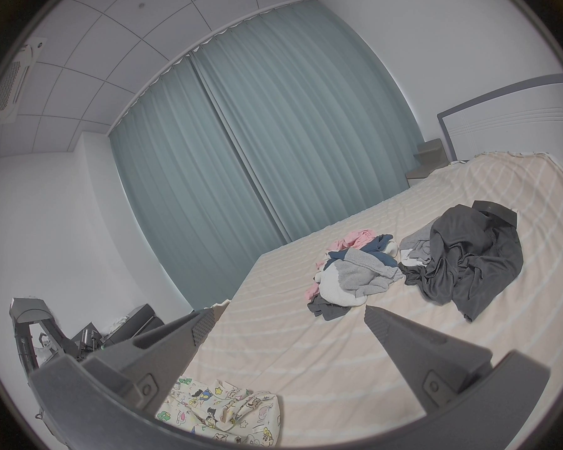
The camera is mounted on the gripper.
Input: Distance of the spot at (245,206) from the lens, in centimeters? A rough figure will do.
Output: 153cm
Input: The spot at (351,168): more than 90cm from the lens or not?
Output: Yes
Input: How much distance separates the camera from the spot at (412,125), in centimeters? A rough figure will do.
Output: 118cm
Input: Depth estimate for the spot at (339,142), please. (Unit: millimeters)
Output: 1308mm
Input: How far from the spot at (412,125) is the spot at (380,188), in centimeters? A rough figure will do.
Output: 78cm
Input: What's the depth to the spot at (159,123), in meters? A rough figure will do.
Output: 1.38m
